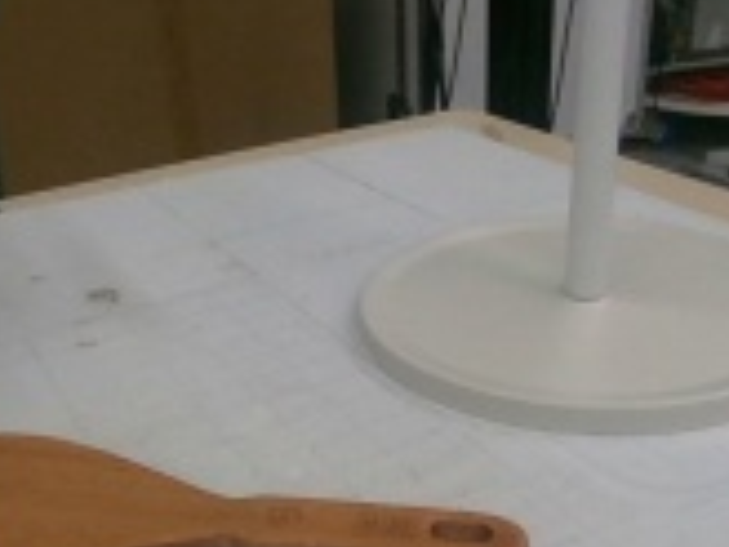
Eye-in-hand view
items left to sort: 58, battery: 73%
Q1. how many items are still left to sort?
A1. there are 58 items left to sort.

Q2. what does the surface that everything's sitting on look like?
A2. it's a white tabletop with a light wood-coloured edge and some faint marks on it.

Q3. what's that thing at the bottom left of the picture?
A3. a brown wooden board with a handle

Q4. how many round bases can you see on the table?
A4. there's just one round base.

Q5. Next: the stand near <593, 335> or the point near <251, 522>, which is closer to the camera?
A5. Of the stand near <593, 335> and the point near <251, 522>, the one in front from the camera's view is the point near <251, 522>.

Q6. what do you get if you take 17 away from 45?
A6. 28

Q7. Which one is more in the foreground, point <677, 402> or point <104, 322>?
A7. Of point <677, 402> and point <104, 322>, the shallower in depth is point <677, 402>.

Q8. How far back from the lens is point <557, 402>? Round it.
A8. Point <557, 402> is at a depth of 36 cm.

